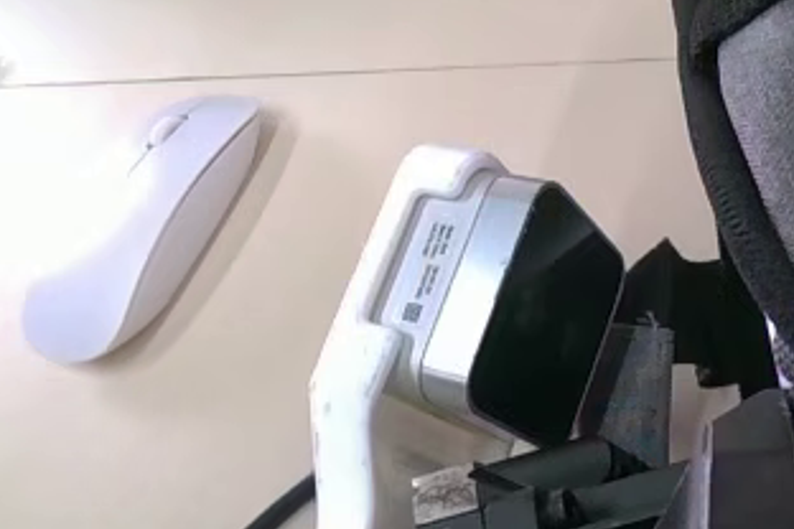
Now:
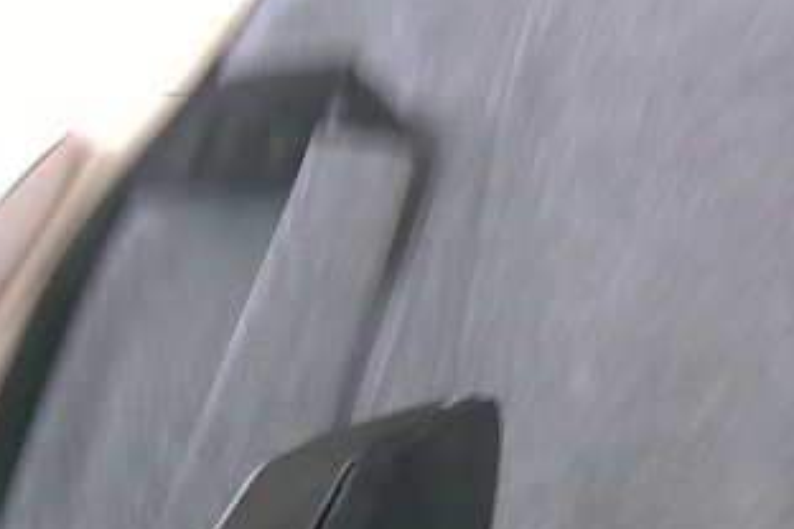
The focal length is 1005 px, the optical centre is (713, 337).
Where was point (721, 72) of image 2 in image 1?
out of view
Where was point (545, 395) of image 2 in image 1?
out of view
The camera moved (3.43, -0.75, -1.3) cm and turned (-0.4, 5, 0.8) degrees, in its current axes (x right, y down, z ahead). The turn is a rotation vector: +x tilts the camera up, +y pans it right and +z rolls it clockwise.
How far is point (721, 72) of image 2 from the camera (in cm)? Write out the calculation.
Same point in image 1: out of view, so can't triangulate
Depth ≈ 22.0 cm
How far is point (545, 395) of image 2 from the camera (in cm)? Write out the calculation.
Same point in image 1: out of view, so can't triangulate
Depth ≈ 19.0 cm
